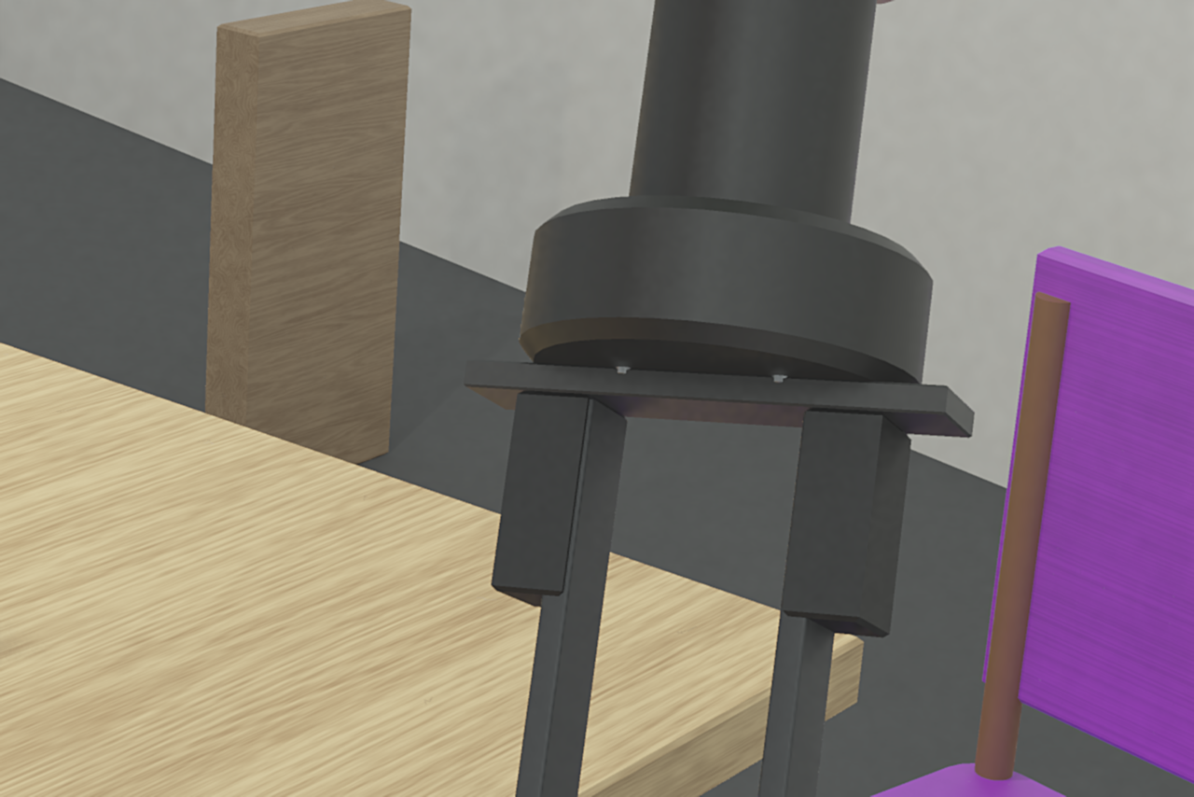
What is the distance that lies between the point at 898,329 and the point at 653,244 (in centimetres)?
5.3

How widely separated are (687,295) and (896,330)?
0.045m

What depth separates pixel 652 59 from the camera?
0.604 m

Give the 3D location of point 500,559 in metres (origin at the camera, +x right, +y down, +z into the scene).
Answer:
(-0.020, 0.033, 0.595)

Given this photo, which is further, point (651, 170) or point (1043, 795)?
point (1043, 795)

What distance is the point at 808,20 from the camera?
0.591m

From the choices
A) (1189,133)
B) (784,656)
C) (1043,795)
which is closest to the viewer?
(784,656)

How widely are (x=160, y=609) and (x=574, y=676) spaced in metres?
0.536

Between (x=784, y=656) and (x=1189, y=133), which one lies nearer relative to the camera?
(x=784, y=656)

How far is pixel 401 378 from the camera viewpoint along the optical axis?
13.826ft

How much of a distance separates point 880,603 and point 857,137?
0.324 feet

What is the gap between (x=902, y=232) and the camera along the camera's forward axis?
4.029 meters

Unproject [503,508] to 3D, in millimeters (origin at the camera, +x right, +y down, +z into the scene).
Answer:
(-19, 23, 597)

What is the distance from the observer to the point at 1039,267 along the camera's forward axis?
196.5 cm

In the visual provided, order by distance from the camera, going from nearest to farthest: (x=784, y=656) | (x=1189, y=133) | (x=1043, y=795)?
(x=784, y=656) < (x=1043, y=795) < (x=1189, y=133)

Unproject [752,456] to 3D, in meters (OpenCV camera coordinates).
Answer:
(0.216, 0.081, 4.008)

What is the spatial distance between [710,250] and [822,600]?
0.238ft

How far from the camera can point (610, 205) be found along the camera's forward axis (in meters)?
0.573

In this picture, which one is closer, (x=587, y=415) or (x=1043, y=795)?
(x=587, y=415)

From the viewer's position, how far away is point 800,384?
580 mm

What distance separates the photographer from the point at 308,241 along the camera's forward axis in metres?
3.656

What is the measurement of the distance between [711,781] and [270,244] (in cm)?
260.3

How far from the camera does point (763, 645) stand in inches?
43.89
